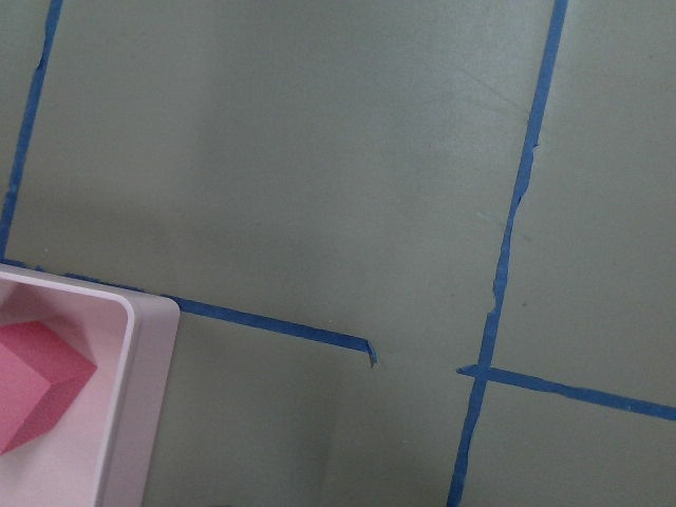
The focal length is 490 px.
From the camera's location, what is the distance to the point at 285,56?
0.393m

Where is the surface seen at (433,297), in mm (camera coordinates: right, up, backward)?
(73, -35, -379)

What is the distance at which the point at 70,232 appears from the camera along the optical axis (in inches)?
15.55

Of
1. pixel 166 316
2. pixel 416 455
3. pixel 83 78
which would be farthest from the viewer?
pixel 83 78

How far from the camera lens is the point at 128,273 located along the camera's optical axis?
39.1 centimetres

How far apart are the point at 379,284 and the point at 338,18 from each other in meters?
0.216

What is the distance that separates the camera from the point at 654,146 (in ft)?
1.238

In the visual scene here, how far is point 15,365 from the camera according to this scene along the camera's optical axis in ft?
1.077

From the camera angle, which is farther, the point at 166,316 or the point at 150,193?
the point at 150,193

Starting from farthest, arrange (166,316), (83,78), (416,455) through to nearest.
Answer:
(83,78), (416,455), (166,316)

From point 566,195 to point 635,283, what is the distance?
0.085 m

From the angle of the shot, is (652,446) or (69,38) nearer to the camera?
(652,446)

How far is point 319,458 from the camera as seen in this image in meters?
0.378

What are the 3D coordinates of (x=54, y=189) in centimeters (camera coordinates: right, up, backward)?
(-23.2, 5.1, -39.7)

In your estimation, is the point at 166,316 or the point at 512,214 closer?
the point at 166,316

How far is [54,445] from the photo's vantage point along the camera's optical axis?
38.5 cm

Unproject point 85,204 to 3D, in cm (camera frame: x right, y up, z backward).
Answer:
(-20.6, 3.9, -39.5)

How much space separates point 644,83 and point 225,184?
33.9 cm

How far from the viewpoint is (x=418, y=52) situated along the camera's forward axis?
1.275ft

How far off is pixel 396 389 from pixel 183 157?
0.819ft

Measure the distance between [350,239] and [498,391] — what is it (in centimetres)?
16.3

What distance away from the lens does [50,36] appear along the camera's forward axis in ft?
1.323

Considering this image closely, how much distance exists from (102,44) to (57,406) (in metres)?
0.288
